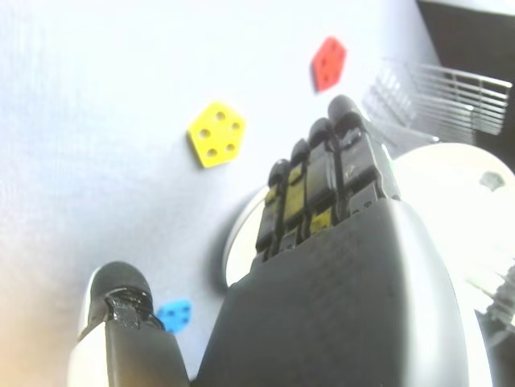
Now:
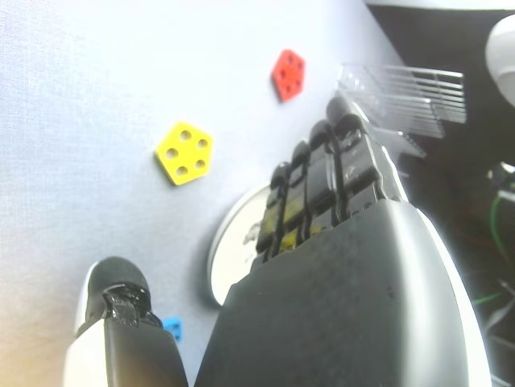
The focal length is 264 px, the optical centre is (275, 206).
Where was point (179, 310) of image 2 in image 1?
[191, 293]
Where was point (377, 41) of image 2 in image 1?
[420, 38]
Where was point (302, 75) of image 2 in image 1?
[341, 65]
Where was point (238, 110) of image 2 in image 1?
[274, 96]
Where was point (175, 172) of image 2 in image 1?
[205, 153]
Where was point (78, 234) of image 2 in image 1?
[103, 207]
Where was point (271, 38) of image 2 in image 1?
[317, 22]
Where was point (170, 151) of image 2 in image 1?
[203, 131]
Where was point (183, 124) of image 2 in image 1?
[218, 105]
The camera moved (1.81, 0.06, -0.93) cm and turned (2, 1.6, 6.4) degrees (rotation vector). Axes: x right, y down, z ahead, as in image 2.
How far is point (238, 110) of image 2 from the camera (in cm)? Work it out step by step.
Same point in image 1: (274, 96)
Lens distortion: small
With the camera's turn undone = (274, 96) rotated by (-2, -1.6, -6.4) degrees = (255, 108)
Disparity in x = 255 - 238 = 17 px
Pixels from centre = 255 - 275 = -20 px
Depth = (focal length · move right - pixels from centre · move ahead) / disparity = (264 · 1.81 - (-20) · (-0.93)) / 17 = (477.84 - 18.6) / 17 = 459.24 / 17 = 27.0 cm
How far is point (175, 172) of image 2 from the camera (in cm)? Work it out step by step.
Same point in image 1: (205, 153)
Lens distortion: small
With the camera's turn undone = (205, 153) rotated by (-2, -1.6, -6.4) degrees = (193, 171)
Disparity in x = 193 - 175 = 18 px
Pixels from centre = 193 - 275 = -82 px
Depth = (focal length · move right - pixels from centre · move ahead) / disparity = (264 · 1.81 - (-82) · (-0.93)) / 18 = (477.84 - 76.26) / 18 = 401.58 / 18 = 22.3 cm
